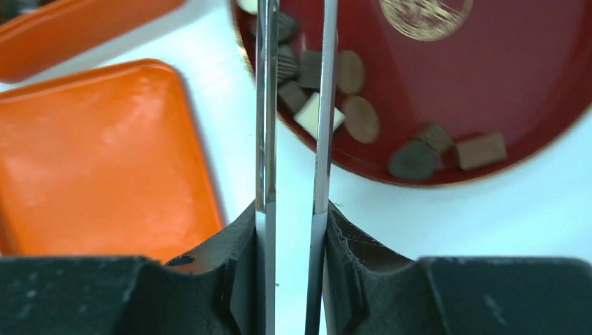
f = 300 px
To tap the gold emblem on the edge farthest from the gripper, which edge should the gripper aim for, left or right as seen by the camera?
Right.
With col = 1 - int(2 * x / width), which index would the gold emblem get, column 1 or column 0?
Column 0.
